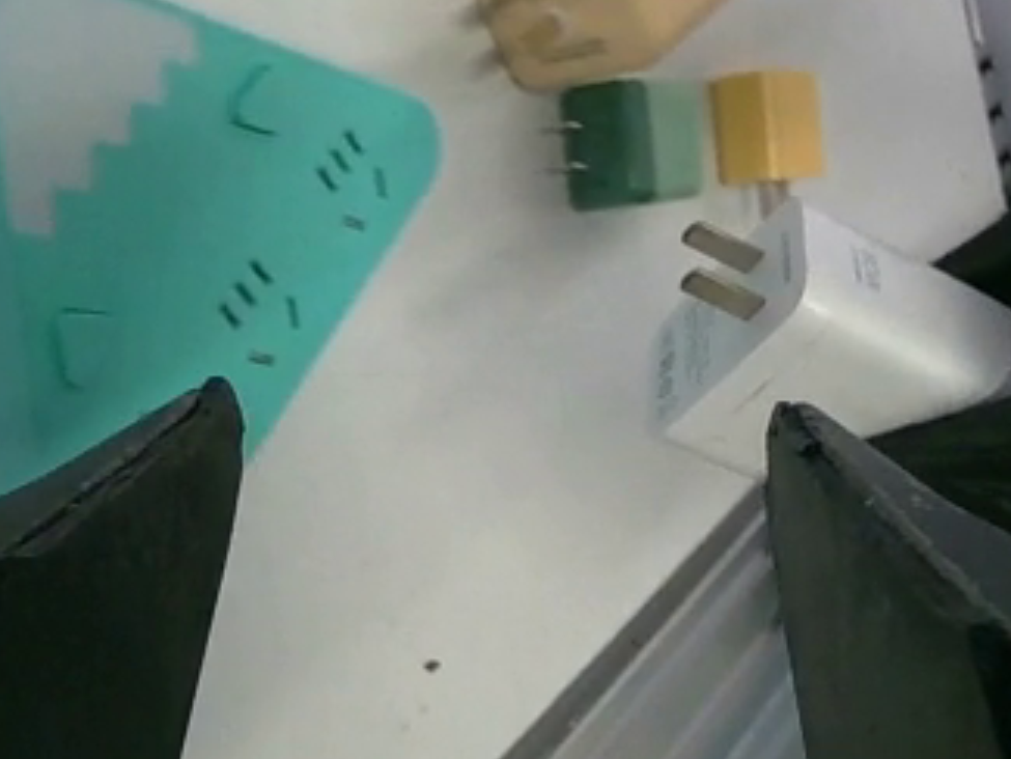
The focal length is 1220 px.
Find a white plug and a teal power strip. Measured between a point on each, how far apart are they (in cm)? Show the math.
White plug: at (825, 318), depth ≈ 21.7 cm
Teal power strip: at (150, 200), depth ≈ 24.1 cm
Offset across the image ≈ 13.0 cm
Depth offset = 24.1 − 21.7 = 2.4 cm
Total distance = √(offset across the image² + depth offset²) = √(13.0² + 2.4²) = 13.2 cm
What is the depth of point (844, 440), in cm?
12.9
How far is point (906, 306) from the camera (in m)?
0.228
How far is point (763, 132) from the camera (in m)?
0.456
